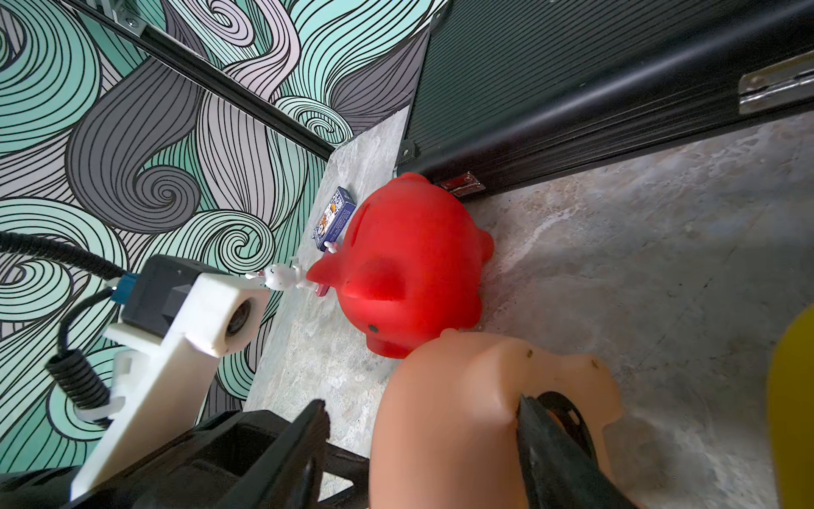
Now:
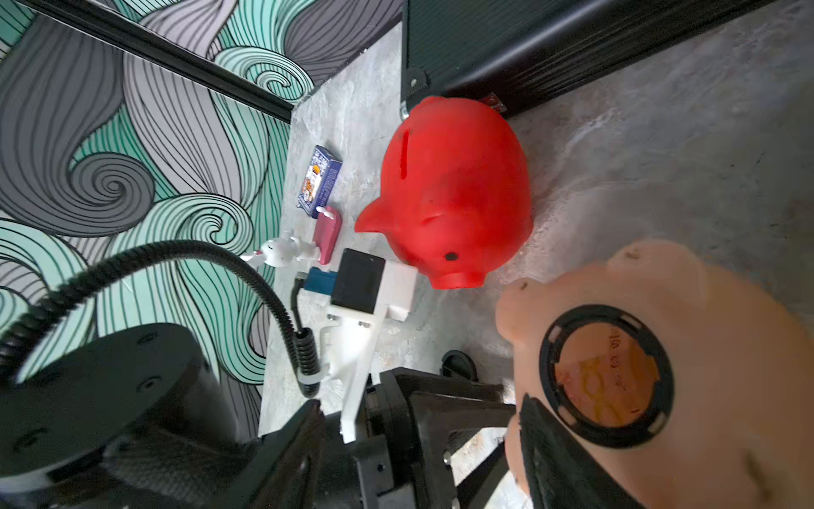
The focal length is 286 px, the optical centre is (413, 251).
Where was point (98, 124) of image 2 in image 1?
[169, 142]
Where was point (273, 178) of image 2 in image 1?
[303, 207]
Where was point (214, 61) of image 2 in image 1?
[274, 105]
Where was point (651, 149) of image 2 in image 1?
[608, 251]
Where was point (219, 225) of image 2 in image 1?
[245, 241]
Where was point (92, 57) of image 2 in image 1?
[180, 91]
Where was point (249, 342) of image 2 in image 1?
[245, 356]
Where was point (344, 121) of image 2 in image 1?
[366, 170]
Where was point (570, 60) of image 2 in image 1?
[534, 155]
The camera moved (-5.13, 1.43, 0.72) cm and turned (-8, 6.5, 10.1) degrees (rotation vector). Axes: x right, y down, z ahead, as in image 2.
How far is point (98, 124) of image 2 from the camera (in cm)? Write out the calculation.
Match in image 1: (169, 142)
Lens distortion: small, but non-square pixels can throw off triangulation
Depth by eye: about 43.4 cm
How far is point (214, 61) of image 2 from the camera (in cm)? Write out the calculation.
Match in image 1: (274, 105)
Lens distortion: small, but non-square pixels can throw off triangulation
Depth by eye: about 52.2 cm
